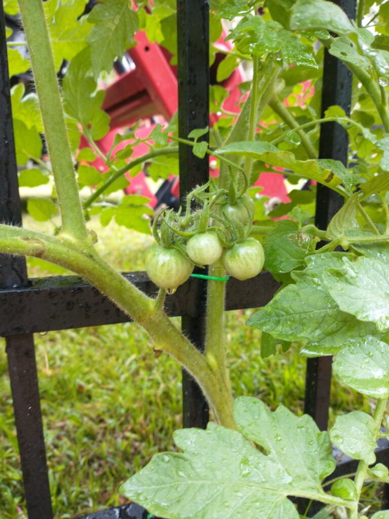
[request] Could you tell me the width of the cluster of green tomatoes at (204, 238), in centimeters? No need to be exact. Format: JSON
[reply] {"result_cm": 7}
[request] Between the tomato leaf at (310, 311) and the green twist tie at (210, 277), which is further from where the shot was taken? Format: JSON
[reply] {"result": "green twist tie"}
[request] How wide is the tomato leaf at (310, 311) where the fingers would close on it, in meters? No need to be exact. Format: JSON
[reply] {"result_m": 0.07}
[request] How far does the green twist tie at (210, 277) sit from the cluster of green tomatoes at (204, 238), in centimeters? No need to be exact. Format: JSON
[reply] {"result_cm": 11}
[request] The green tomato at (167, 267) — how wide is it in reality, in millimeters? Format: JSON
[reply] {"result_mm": 31}
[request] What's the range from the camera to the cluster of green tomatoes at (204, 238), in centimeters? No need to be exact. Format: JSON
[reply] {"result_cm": 44}
